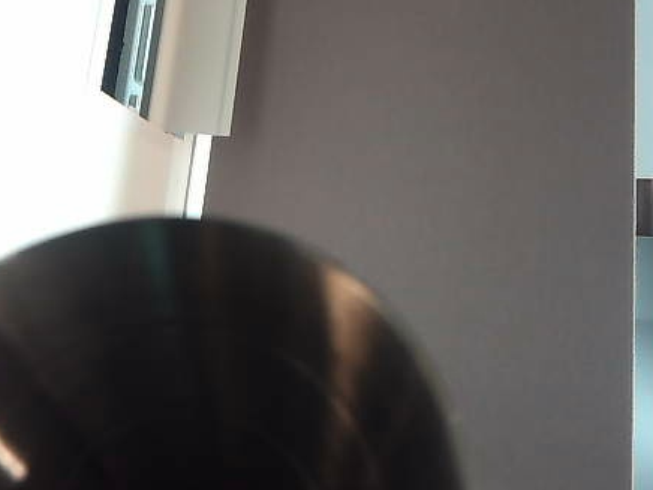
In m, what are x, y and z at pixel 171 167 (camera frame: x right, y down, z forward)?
(-0.127, -0.064, 0.549)

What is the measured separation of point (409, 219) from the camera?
19.82 inches

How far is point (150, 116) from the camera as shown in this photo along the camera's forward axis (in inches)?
20.31

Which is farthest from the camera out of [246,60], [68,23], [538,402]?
[246,60]

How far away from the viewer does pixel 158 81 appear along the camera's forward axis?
52.4 cm

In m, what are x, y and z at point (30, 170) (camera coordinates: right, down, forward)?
(-0.174, -0.044, 0.390)

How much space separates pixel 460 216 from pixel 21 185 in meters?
0.293

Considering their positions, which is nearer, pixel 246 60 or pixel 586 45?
pixel 586 45

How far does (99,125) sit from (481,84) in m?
0.276

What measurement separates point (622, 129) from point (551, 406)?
189 millimetres

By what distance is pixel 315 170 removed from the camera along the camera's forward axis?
0.532 m

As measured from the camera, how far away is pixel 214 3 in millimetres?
541

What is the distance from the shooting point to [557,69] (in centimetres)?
48.9

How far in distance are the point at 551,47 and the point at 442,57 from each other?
7.6 cm

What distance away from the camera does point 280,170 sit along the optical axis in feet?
1.777

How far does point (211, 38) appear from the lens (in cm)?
53.7

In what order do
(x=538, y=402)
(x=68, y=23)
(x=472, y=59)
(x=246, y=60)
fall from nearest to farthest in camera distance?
(x=68, y=23) → (x=538, y=402) → (x=472, y=59) → (x=246, y=60)

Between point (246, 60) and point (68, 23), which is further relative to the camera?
point (246, 60)

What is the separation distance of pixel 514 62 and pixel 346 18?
0.138 metres

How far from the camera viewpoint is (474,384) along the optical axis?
472 mm

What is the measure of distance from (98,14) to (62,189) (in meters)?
0.123

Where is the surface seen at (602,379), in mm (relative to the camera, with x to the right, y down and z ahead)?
(173, 84, 450)

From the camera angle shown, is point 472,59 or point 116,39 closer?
point 116,39
